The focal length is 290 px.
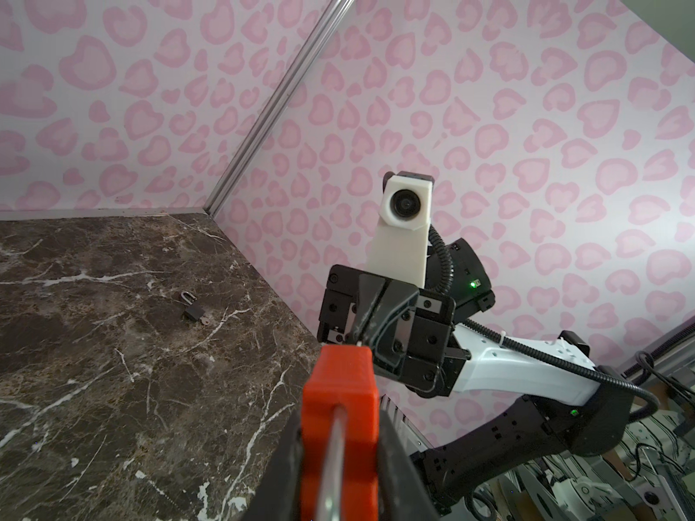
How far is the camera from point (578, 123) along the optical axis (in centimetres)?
63.7

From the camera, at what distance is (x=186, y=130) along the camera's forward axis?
2.032 feet

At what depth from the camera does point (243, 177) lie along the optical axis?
0.85m

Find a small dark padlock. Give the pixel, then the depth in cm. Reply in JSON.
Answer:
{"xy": [192, 308], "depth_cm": 54.8}

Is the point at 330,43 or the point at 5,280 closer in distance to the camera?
the point at 5,280

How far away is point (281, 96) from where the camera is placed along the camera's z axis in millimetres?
753

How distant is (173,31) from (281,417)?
0.65 meters

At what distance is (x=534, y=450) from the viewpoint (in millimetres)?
394

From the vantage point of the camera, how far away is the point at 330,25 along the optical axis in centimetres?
69.8

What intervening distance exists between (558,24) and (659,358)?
679 mm

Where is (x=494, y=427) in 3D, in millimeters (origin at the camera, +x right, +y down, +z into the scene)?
(217, 232, 441)

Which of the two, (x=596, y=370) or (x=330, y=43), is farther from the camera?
(x=330, y=43)

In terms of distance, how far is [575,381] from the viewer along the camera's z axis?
349 mm

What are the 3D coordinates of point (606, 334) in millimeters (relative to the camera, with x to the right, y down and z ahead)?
(581, 155, 680)

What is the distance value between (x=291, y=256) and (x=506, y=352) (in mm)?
631

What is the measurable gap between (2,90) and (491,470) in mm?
801

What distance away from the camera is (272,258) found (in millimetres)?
868

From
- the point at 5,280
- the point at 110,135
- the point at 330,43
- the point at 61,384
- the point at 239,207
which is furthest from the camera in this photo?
the point at 239,207
